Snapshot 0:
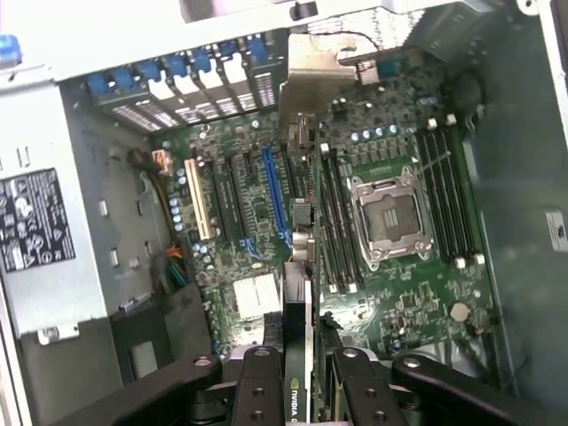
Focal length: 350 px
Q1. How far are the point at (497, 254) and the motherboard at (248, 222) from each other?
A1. ~10.1 inches

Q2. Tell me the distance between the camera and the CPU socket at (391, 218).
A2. ~14.6 inches

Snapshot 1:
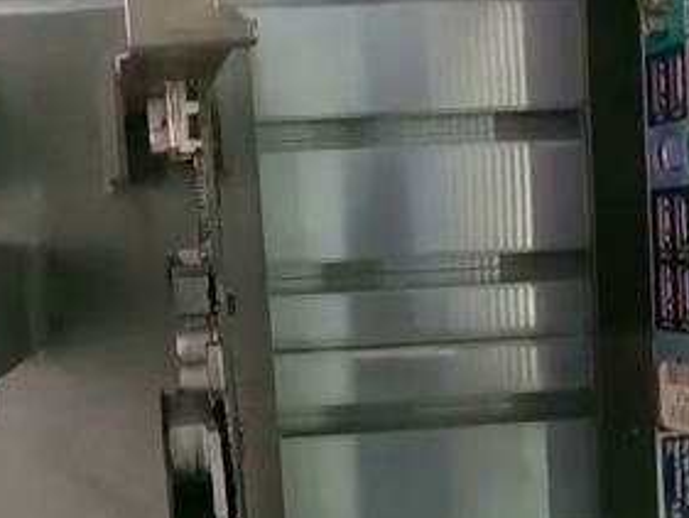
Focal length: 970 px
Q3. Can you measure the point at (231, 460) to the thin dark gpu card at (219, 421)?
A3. ~0.3 inches

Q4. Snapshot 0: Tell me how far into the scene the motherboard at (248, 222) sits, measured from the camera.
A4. ~14.9 inches

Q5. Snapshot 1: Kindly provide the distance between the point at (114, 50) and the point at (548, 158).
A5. ~4.9 inches

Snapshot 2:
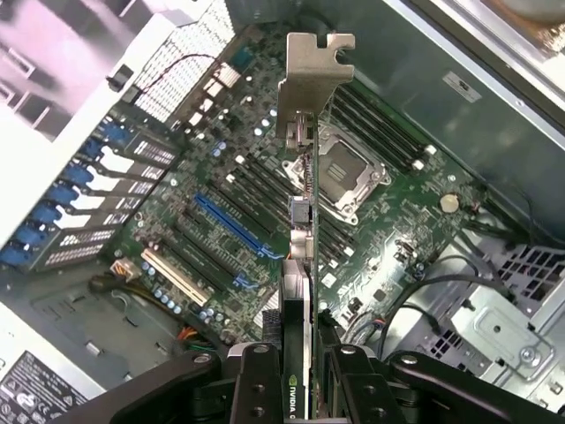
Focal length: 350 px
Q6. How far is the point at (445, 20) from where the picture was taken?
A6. ~8.8 inches

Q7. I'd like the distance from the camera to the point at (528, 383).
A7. ~11.5 inches

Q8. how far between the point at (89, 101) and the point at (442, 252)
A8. ~14.0 inches

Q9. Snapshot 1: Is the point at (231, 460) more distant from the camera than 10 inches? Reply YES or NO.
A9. NO

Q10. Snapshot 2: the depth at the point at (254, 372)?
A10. ~3.6 inches

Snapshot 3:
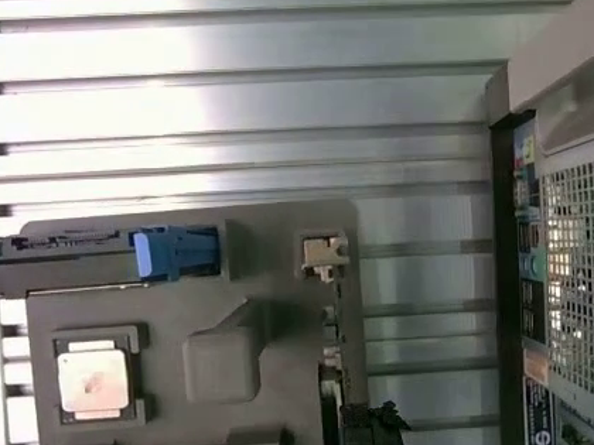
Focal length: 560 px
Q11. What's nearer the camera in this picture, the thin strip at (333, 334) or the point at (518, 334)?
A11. the thin strip at (333, 334)

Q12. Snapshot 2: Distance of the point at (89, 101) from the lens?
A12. ~9.1 inches

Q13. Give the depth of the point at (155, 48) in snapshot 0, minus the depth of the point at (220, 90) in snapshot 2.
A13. -4.8 inches

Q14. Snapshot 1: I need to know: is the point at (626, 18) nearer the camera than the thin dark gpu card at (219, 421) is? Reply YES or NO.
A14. NO

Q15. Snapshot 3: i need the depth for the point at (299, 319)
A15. ~14.4 inches

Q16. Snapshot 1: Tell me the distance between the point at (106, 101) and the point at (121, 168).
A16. ~1.2 inches

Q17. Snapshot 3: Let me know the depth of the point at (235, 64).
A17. ~14.9 inches

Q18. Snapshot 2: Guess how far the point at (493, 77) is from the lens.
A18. ~8.8 inches

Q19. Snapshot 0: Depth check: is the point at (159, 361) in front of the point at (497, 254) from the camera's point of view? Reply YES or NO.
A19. YES

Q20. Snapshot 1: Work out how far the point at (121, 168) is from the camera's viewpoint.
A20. ~9.1 inches

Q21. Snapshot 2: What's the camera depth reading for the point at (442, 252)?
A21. ~14.8 inches

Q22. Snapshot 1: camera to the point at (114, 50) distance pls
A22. ~10.1 inches

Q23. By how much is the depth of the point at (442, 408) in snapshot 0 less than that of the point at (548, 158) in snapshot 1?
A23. 7.6 inches

